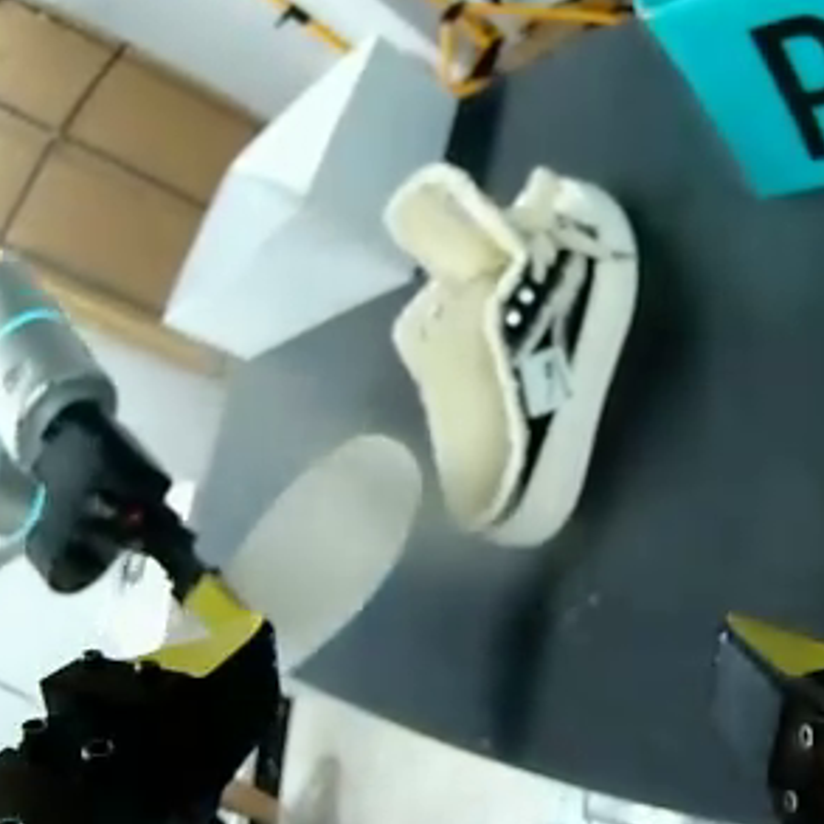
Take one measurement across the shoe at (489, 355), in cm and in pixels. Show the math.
Real size: about 13.9 cm
Edge pixels: (400, 355), (620, 355)
Size in the image = 620 - 400 = 220 px
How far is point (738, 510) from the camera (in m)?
0.289
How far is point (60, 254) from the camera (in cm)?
116.3
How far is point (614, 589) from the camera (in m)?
0.322
